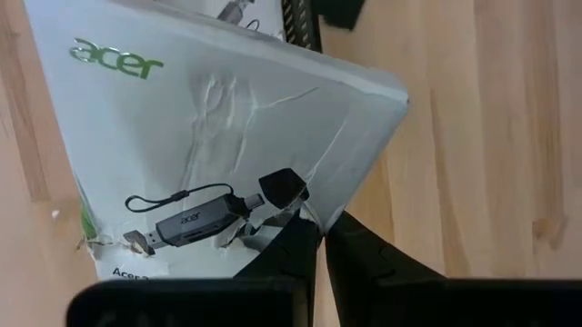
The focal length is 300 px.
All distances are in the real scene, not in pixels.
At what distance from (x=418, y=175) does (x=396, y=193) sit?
0.023 meters

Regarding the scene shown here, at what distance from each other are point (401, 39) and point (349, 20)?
44 mm

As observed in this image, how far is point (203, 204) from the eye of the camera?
9.3cm

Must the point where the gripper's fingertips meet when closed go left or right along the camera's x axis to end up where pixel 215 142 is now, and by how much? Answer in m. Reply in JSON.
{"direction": "left", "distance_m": 0.032}

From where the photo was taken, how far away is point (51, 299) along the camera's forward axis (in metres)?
0.206

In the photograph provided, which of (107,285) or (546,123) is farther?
(546,123)

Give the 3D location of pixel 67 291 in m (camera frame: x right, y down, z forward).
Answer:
(-0.161, 0.089, 0.207)

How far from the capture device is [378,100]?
0.064 meters

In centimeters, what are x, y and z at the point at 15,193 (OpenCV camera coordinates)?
(-18.8, 1.8, 19.7)

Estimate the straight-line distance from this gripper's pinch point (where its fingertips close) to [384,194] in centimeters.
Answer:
14.4

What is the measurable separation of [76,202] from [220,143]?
7.11 inches

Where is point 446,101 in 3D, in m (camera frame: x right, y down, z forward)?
(0.125, -0.053, 0.240)

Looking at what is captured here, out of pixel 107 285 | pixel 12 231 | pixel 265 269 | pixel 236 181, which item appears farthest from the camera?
pixel 12 231

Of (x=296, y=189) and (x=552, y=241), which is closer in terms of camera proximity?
(x=296, y=189)

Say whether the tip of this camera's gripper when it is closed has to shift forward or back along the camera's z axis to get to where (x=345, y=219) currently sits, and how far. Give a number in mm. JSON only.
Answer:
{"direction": "back", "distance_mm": 19}

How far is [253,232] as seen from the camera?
98 millimetres

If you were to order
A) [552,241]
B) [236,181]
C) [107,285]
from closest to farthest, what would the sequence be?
[107,285]
[236,181]
[552,241]

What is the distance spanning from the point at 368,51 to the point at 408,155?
3.50 inches

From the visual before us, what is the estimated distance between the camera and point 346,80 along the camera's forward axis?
0.063 meters

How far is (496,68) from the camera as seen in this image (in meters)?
0.245

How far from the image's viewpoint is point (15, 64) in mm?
191

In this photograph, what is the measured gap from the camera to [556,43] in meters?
0.252

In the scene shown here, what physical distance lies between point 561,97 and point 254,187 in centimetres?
30.6

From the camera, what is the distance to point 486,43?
242mm

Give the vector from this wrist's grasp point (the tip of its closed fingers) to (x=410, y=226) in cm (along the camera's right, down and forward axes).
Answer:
(8.7, 3.1, 13.5)

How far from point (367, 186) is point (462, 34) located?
146 millimetres
